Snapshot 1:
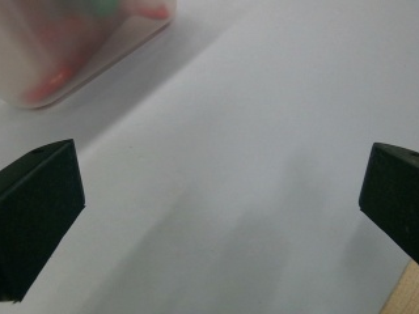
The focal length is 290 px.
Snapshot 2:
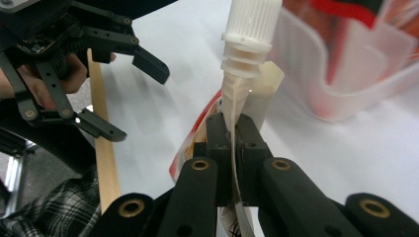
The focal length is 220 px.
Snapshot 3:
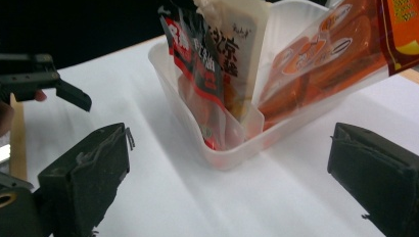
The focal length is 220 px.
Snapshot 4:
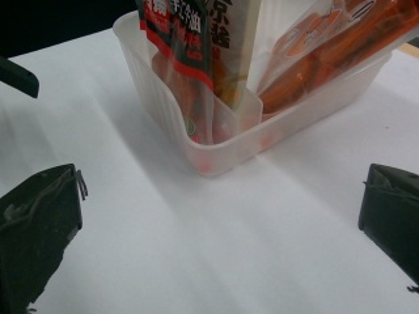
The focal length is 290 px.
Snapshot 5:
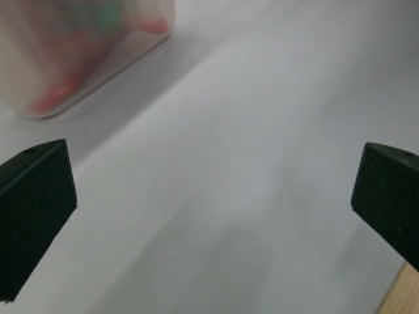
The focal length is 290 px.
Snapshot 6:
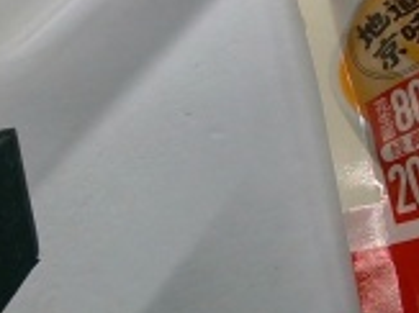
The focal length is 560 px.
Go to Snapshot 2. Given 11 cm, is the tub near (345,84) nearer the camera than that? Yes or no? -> No
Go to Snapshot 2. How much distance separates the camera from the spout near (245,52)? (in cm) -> 8.7 cm
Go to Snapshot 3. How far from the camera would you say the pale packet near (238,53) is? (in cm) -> 17.0 cm
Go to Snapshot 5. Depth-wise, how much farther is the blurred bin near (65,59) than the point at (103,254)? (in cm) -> 2.5 cm
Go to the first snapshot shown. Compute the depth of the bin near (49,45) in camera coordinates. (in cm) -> 14.3 cm
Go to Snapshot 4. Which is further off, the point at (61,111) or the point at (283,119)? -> The point at (61,111)
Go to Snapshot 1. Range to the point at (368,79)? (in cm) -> 16.9 cm
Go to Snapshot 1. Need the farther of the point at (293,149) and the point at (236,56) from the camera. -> The point at (236,56)
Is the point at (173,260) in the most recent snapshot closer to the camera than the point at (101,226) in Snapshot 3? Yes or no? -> Yes
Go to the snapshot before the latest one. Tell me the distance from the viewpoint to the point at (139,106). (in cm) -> 17.9 cm
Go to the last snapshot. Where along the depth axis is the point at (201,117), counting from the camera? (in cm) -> 14.5 cm
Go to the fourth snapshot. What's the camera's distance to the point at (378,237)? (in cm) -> 8.2 cm
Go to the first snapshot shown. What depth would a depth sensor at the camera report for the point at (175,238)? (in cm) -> 12.8 cm
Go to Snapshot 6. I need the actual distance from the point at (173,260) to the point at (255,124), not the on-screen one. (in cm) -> 3.9 cm
